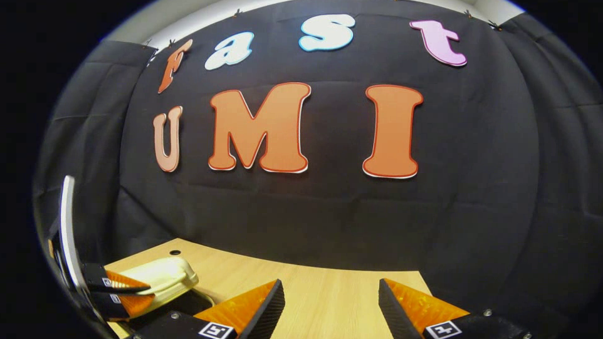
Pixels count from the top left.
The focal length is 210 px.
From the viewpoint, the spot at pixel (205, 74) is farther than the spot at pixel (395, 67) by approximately 180 millimeters.
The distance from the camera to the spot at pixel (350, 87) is 528 millimeters.
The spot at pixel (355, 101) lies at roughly 526 millimeters from the camera.
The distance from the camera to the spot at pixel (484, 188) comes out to 433 millimeters.
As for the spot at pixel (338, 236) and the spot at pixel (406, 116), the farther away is the spot at pixel (338, 236).
